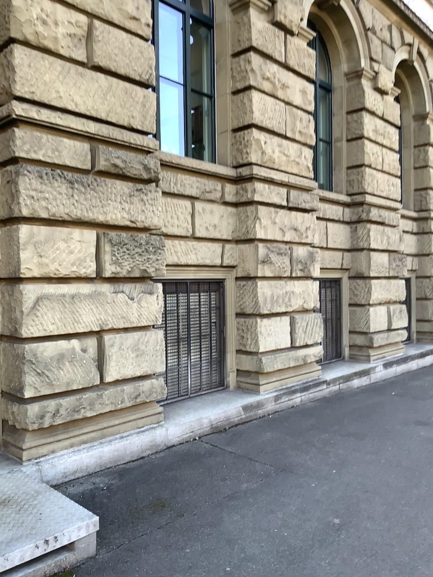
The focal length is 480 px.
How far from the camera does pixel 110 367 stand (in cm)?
462

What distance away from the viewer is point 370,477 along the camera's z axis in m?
4.05

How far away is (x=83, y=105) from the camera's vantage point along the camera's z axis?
449cm

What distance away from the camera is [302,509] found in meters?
3.52

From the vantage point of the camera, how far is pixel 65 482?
13.0ft

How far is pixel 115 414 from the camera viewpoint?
4617 mm

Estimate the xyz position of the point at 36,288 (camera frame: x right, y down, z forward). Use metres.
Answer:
(-1.54, 0.05, 4.10)

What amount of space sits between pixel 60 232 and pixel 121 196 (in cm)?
80

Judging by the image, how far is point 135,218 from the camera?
4871 mm

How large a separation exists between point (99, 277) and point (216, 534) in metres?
2.44

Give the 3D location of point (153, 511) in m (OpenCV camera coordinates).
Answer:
(-0.45, 1.68, 3.49)

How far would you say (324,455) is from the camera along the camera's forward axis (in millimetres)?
4543

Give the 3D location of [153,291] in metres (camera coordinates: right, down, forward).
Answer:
(-0.65, 0.09, 4.99)

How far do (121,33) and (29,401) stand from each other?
145 inches

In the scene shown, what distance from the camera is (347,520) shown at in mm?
3363

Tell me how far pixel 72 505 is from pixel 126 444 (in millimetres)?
1471

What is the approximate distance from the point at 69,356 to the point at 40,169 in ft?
5.49

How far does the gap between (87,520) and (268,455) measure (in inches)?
81.7
